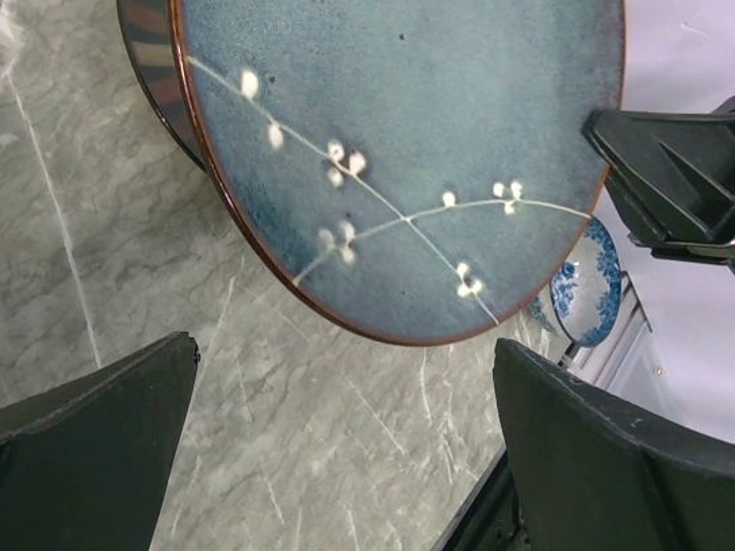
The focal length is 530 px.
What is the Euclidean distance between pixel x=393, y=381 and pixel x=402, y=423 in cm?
3.4cm
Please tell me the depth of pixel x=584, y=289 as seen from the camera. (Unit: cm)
51.4cm
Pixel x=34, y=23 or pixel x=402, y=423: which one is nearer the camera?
pixel x=34, y=23
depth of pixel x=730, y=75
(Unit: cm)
44.3cm
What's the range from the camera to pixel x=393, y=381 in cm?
39.7cm
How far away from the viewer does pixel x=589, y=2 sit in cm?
23.8cm
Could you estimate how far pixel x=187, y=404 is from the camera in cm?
13.9cm
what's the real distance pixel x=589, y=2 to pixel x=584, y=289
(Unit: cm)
32.7cm
